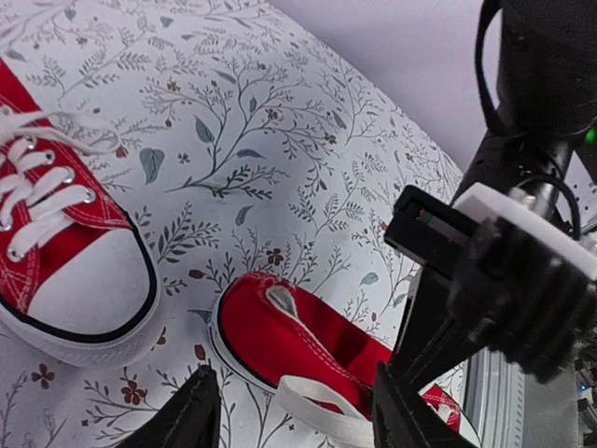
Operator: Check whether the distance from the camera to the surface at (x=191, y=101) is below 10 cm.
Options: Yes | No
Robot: No
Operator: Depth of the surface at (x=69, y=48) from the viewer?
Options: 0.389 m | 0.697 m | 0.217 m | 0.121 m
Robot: 0.217 m
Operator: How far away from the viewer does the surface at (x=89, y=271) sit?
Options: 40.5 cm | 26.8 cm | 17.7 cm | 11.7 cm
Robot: 11.7 cm
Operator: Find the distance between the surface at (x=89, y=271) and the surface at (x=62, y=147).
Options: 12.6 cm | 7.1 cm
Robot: 7.1 cm
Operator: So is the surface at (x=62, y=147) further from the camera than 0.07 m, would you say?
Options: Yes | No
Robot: Yes
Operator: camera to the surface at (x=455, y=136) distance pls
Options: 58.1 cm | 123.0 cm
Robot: 58.1 cm
